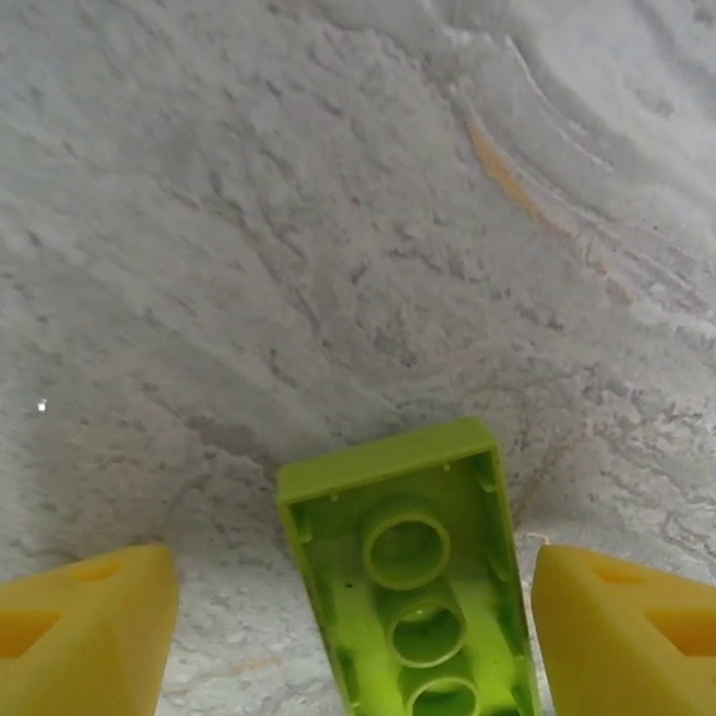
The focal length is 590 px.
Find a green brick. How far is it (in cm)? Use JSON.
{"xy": [407, 582], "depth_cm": 8.5}
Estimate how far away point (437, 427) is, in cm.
8.9
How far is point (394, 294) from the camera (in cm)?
8.7
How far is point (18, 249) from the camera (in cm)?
7.9
